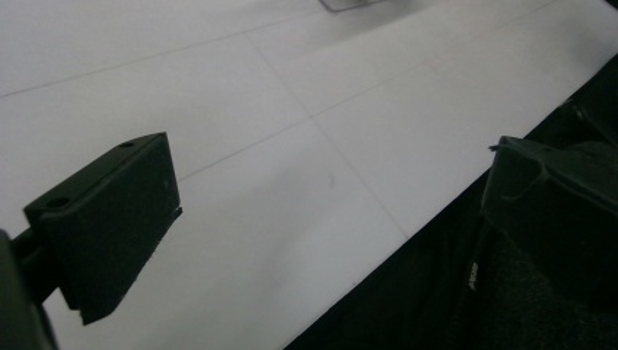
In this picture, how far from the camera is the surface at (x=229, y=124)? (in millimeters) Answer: 209 millimeters
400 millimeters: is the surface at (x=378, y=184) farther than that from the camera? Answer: no
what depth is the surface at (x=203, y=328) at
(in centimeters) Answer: 15.3 centimeters
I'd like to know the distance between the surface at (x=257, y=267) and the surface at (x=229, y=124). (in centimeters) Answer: 9.4 centimeters
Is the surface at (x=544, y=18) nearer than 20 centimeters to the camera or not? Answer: no
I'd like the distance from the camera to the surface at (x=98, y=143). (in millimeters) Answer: 179 millimeters
